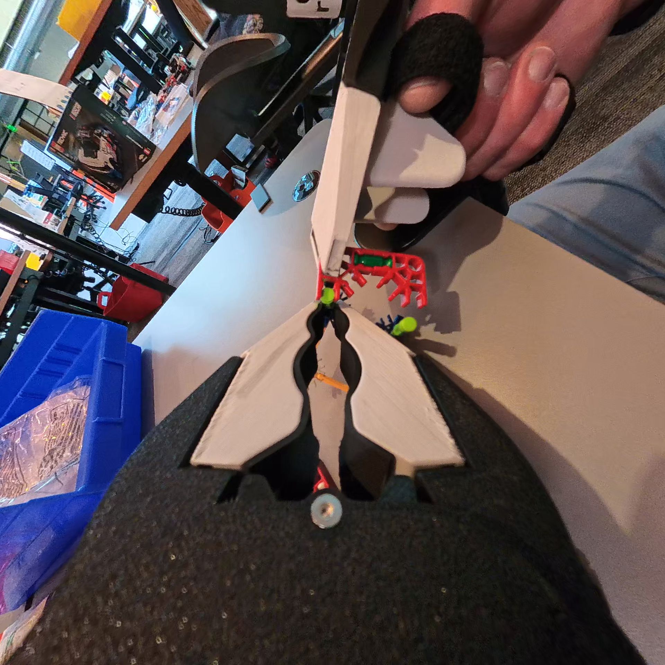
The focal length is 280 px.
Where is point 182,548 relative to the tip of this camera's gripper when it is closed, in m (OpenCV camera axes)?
(-0.025, 0.051, -0.105)

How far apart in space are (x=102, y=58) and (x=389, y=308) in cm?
324.8

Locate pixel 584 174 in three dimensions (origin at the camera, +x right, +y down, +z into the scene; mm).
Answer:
(281, -177, 312)

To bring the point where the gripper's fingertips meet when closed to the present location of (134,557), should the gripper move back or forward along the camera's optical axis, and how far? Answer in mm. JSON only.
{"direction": "back", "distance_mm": 104}

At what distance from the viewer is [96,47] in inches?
63.16

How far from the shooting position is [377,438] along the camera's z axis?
68 mm

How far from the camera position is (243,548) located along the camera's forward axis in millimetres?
46

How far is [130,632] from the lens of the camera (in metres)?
0.04

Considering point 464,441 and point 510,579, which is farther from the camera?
point 464,441

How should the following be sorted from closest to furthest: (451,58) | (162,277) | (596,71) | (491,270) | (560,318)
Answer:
(451,58) → (560,318) → (491,270) → (596,71) → (162,277)

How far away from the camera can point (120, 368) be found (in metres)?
0.31

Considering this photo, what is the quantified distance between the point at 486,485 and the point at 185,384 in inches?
11.21

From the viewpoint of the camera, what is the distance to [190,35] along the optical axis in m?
1.94

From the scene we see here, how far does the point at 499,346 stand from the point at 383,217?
0.275 ft

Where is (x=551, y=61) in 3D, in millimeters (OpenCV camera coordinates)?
(95, -118, 121)

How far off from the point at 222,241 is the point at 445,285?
0.28 meters

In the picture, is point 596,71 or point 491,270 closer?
point 491,270

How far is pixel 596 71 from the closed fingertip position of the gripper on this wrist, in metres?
1.38

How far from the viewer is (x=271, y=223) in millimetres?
287

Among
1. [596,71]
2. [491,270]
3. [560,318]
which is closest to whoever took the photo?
[560,318]

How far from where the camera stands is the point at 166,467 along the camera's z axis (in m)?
0.06

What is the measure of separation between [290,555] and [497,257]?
153 mm

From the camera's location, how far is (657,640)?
7.9cm

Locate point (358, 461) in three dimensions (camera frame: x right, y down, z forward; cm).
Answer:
(0.7, 3.4, 7.3)

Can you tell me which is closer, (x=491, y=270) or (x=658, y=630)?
(x=658, y=630)

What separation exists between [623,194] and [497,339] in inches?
11.28

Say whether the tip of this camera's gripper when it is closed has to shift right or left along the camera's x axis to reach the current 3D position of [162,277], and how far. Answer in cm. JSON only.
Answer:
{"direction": "left", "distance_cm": 146.0}
